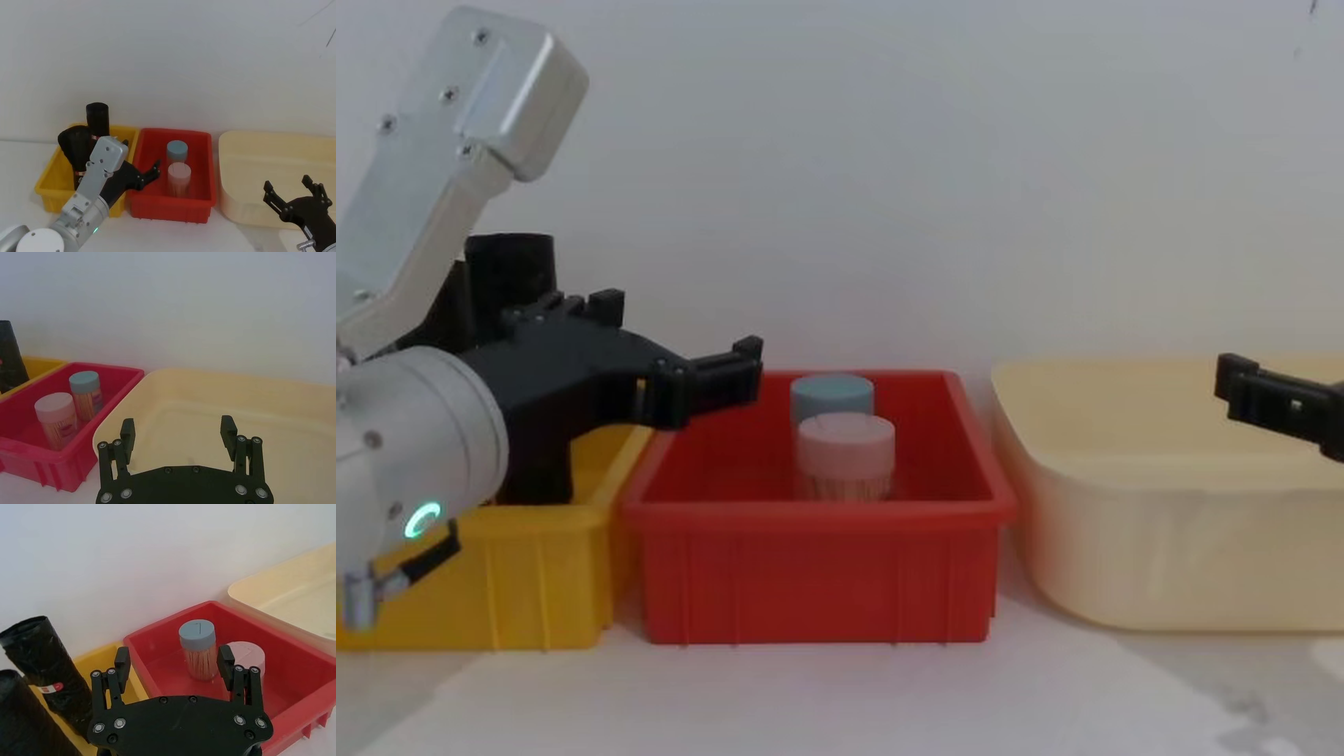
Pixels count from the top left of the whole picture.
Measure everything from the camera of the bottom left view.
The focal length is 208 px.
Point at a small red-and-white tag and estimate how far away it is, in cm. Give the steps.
Location: (53, 686)
Opposite edges: (40, 691), (63, 686)
Apparent size = √((63 - 40)² + (691 - 686)²) = 24 px
Real size ≈ 2.5 cm
Distance from the camera = focal length · real size / apparent size = 208 · 2.5 / 24 = 21.7 cm
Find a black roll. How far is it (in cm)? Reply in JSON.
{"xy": [44, 662], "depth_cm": 21.3}
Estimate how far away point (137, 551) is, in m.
0.313
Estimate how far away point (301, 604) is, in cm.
43.5
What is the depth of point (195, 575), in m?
0.378
